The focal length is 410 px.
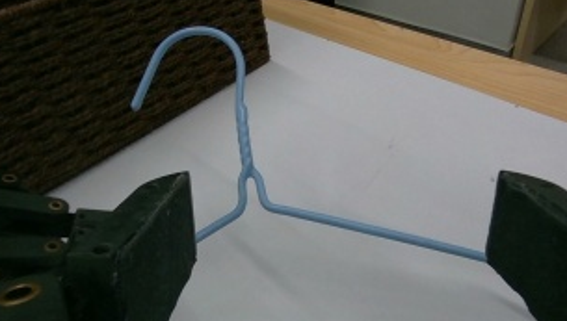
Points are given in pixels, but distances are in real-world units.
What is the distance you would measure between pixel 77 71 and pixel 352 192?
208 mm

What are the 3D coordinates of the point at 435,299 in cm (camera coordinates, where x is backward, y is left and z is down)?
(-20.3, -7.9, 7.2)

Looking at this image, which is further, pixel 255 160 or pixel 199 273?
pixel 255 160

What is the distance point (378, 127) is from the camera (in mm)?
310

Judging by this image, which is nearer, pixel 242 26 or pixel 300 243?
pixel 300 243

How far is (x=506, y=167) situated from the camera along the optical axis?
258 mm

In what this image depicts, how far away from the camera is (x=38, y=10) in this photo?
0.26 meters

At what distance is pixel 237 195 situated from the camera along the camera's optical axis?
0.28 metres

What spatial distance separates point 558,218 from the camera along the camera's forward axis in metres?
0.07

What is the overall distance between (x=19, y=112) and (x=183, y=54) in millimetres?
124

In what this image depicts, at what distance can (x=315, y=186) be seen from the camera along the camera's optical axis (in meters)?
0.28

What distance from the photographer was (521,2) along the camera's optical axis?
1201 mm

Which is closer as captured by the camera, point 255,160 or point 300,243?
point 300,243

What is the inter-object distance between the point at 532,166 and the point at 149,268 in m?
0.26

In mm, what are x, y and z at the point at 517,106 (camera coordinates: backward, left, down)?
(-299, -179, -41)

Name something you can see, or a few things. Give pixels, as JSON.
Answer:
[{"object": "hanger", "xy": [350, 223]}]

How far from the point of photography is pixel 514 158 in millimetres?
263

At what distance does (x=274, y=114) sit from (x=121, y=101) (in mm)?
120
